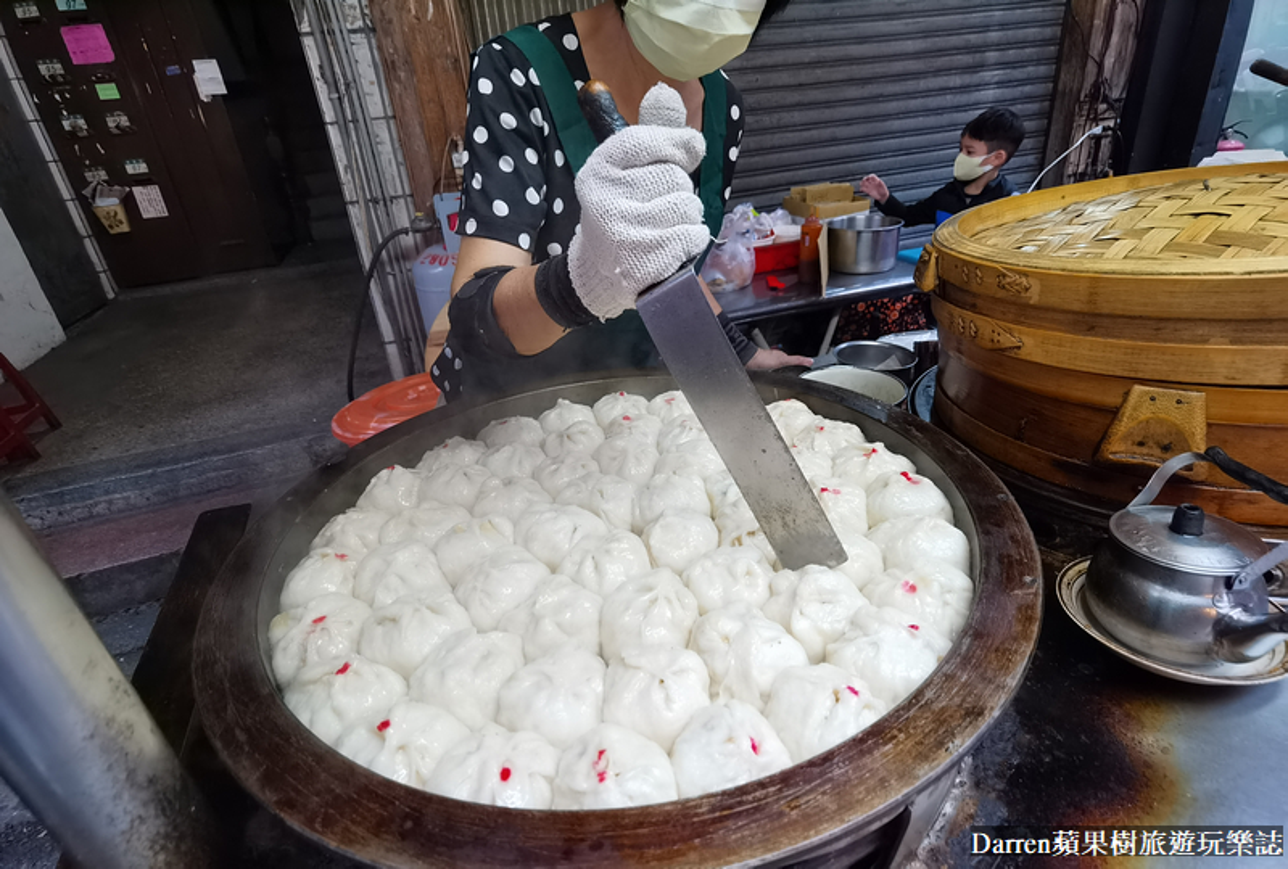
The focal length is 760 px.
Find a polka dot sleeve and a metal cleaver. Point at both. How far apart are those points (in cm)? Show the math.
Polka dot sleeve: at (504, 148), depth ≈ 80.8 cm
Metal cleaver: at (728, 396), depth ≈ 56.8 cm
Gap across the image ≈ 34.6 cm
Depth gap = 80.8 - 56.8 = 24.0 cm
Total distance = √(gap across the image² + depth gap²) = √(34.6² + 24.0²) = 42.1 cm
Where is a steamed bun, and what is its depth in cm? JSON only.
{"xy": [498, 770], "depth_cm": 46.4}
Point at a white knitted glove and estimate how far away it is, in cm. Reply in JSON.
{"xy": [638, 208], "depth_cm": 52.2}
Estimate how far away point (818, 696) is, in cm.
48.7
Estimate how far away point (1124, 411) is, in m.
0.618
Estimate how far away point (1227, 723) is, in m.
0.553
